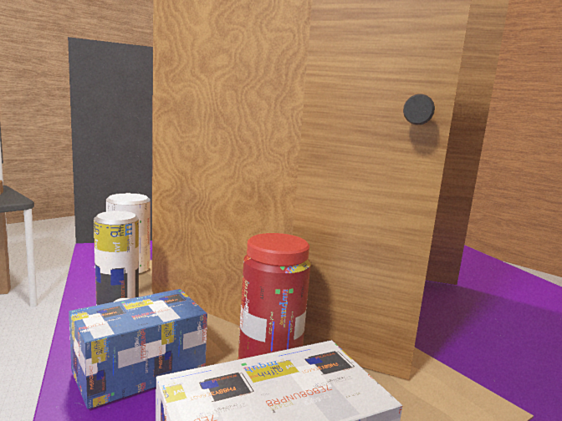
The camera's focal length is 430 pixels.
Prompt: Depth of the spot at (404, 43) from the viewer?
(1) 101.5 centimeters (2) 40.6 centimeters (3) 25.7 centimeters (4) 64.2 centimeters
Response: 2

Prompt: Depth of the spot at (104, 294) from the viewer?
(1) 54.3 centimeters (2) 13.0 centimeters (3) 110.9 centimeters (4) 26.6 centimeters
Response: 1

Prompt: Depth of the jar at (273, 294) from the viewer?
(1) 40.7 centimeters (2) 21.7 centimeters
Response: 1

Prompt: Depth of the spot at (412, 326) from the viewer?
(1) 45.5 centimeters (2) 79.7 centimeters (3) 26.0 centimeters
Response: 1

